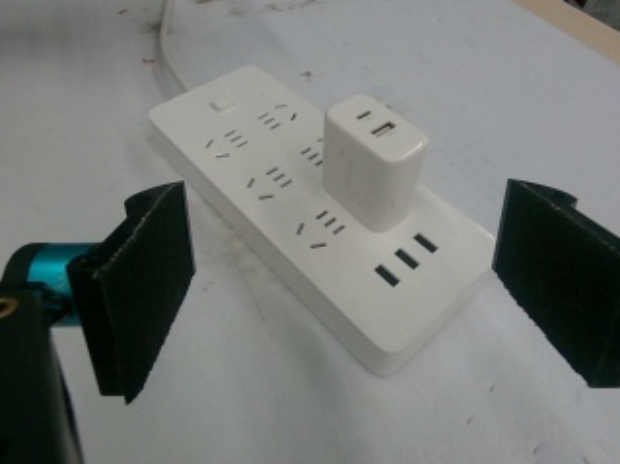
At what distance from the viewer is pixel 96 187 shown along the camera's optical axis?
27.2cm

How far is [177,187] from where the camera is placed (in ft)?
0.354

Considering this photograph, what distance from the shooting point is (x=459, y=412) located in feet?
0.614

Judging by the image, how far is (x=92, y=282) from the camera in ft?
0.233

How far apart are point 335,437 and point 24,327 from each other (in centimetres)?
15.0

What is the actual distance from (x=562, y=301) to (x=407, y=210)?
12.7 centimetres

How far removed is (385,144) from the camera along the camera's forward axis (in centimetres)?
18.0

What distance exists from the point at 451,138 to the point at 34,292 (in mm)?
281

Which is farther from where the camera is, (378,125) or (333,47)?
(333,47)

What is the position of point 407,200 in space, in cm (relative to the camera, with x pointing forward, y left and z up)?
(20.4, -4.7, 1.5)

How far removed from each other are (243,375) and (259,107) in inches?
6.53

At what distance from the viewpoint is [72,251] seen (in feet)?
0.272

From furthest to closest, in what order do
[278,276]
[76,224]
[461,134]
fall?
1. [461,134]
2. [76,224]
3. [278,276]

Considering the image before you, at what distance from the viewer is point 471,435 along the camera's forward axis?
7.14 inches

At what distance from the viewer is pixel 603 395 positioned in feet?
0.628

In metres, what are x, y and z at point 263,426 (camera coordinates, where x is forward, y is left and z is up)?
(0.185, 0.020, -0.085)

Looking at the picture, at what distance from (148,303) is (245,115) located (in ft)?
0.659

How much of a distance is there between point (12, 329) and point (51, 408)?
0.063 feet

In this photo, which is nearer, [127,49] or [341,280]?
[341,280]

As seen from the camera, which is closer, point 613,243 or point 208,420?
point 613,243

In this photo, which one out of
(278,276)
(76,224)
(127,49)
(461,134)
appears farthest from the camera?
(127,49)

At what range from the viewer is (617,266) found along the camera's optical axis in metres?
0.074

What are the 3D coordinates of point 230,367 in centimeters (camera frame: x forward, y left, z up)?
(20.0, 3.8, -6.4)
